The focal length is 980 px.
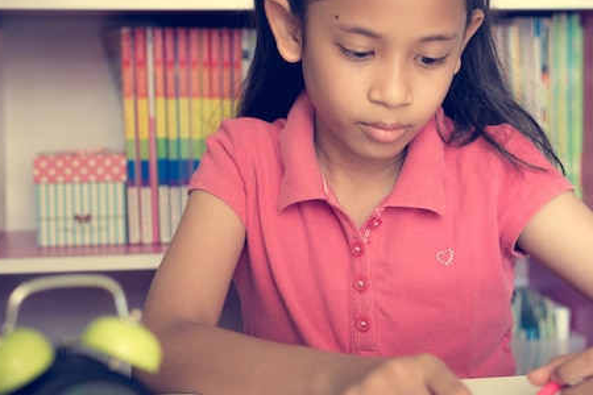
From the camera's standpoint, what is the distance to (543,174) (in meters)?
1.05

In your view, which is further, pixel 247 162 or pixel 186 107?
pixel 186 107

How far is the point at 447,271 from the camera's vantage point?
1068 millimetres

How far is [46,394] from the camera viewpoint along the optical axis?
0.42 m

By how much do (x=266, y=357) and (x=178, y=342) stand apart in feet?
0.40

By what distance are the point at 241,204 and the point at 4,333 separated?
2.08 ft

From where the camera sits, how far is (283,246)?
1083 mm

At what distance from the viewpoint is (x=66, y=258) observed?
1507mm

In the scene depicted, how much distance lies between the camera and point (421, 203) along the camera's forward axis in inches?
41.2

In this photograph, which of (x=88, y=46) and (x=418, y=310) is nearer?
(x=418, y=310)

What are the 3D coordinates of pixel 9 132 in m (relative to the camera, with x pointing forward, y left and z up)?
(1.82, 0.53, 0.12)

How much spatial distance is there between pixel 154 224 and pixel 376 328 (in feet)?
2.16

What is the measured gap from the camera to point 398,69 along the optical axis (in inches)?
35.8

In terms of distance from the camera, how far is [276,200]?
3.55 feet

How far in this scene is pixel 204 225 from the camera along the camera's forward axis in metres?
1.03

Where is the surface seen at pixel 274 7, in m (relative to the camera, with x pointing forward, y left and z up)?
(1.08, 0.02, 0.21)

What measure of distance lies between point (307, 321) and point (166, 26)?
762mm

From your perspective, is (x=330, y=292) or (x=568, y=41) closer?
(x=330, y=292)

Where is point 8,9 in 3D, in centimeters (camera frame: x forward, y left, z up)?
(146, 42, 28)

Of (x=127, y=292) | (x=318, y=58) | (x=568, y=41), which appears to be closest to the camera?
(x=318, y=58)

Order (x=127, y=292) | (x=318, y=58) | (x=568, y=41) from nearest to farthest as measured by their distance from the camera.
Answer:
1. (x=318, y=58)
2. (x=568, y=41)
3. (x=127, y=292)

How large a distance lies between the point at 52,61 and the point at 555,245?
3.68 ft

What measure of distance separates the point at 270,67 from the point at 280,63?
1 cm
